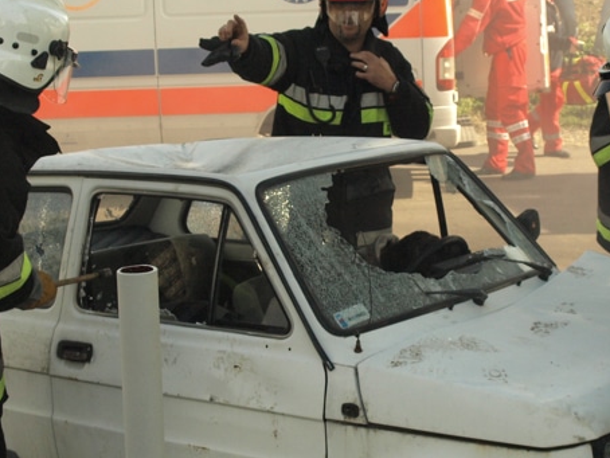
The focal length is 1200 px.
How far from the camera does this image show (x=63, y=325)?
4.42m

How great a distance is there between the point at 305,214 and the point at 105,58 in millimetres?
7187

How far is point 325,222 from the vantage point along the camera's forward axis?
13.7ft

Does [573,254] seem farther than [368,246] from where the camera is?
Yes

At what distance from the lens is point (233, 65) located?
17.4 feet

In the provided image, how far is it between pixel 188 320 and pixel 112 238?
58 centimetres

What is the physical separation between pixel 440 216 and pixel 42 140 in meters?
1.59

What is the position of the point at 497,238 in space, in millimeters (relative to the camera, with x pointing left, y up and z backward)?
(-753, -36, -4663)

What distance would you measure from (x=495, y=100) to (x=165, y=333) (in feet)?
28.5

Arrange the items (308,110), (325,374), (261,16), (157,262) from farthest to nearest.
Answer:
(261,16)
(308,110)
(157,262)
(325,374)

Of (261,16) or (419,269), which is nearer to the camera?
(419,269)

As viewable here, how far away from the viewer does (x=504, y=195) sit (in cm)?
1156

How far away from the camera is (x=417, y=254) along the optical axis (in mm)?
4373

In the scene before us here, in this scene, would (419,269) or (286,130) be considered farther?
(286,130)

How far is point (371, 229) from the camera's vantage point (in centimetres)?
438

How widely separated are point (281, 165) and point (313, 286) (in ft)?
1.80

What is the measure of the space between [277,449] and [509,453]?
83cm

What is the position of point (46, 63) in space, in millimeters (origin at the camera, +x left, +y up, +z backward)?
(845, 540, -4019)

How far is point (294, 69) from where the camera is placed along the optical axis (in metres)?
5.48

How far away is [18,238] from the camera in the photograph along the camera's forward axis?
13.2 ft

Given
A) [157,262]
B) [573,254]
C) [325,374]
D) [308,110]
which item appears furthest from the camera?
[573,254]

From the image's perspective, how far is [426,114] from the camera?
556 centimetres

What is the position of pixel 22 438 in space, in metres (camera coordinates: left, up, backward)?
(1.06, -0.79, -4.55)
